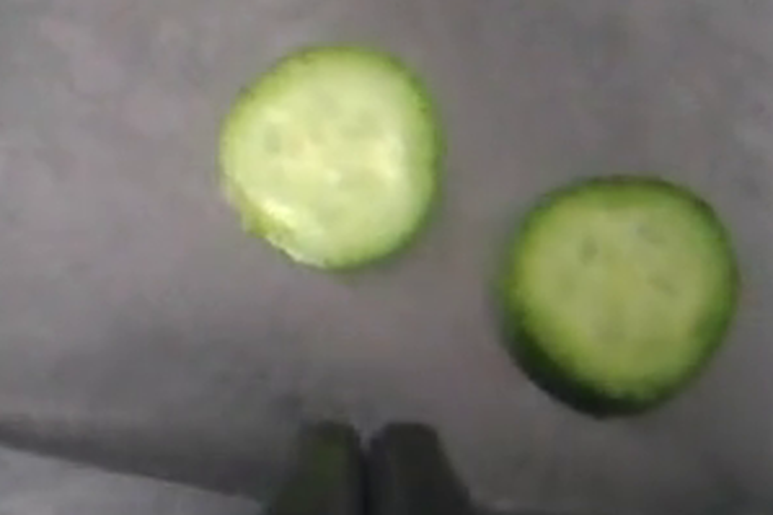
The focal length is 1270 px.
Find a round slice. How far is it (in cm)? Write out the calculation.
Position in the image: (334, 135)
Edge pixels: (330, 47), (330, 267)
Size in the image = 267 - 47 = 220 px
Actual size ≈ 2.4 cm
Distance = focal length · actual size / size in the image = 1270 · 2.4 / 220 = 13.9 cm
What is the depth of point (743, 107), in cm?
14.8
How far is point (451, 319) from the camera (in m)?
0.141
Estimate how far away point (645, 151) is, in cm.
14.6
